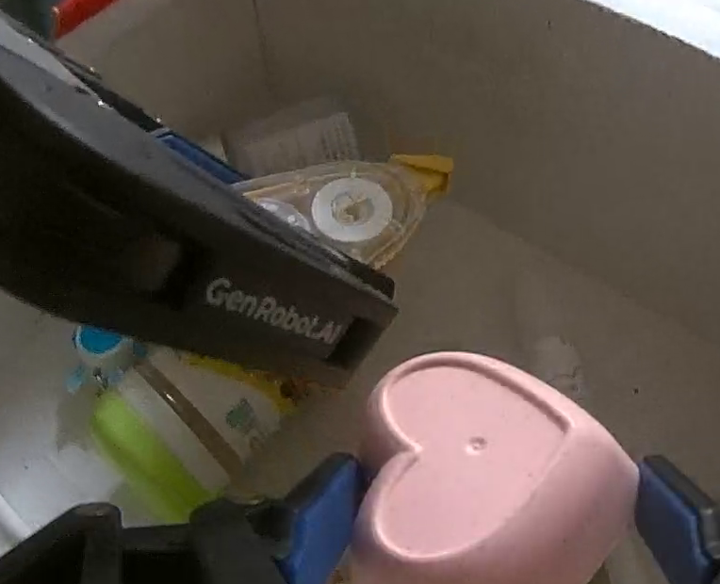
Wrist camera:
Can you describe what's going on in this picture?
A gripper with blue pads is holding a pink heart-shaped object inside a pale box. A dark arm labelled GenRobot.AI reaches across the view, and behind it are a clear plastic item with a white reel and yellow tip, plus some green, white and blue items.
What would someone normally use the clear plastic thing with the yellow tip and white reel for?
It looks like a correction tape dispenser, which is used to cover up writing mistakes on paper.
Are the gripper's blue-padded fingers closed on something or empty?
Closed on something
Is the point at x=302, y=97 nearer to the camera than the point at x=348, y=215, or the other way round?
point at x=348, y=215
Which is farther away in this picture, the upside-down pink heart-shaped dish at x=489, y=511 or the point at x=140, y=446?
point at x=140, y=446
